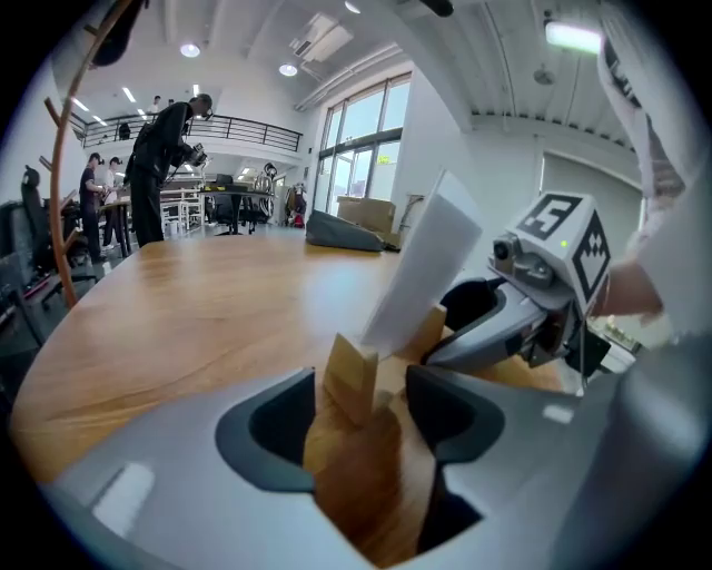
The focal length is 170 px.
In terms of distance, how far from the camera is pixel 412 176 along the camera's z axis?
8.638 feet

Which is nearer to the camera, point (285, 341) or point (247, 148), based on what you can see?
point (285, 341)

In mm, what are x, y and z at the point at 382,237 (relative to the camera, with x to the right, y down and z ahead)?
(355, -746, 2565)

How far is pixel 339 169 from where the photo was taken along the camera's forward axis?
170.73 inches

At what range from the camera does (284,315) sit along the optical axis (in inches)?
8.22

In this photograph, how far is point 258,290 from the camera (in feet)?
0.84

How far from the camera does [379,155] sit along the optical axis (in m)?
3.35

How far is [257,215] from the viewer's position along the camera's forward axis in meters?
2.05

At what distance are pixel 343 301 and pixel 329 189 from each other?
5.22 metres

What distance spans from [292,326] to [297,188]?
5.71m

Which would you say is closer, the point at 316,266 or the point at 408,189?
the point at 316,266

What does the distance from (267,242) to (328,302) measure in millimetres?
503

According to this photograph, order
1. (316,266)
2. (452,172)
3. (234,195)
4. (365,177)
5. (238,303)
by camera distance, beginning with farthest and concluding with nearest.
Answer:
(365,177)
(452,172)
(234,195)
(316,266)
(238,303)

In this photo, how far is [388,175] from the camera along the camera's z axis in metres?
3.30

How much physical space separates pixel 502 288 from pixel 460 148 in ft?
10.32

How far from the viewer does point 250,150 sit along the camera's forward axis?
394.3 centimetres

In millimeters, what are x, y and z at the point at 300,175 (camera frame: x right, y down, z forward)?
(-1961, -3693, 4901)
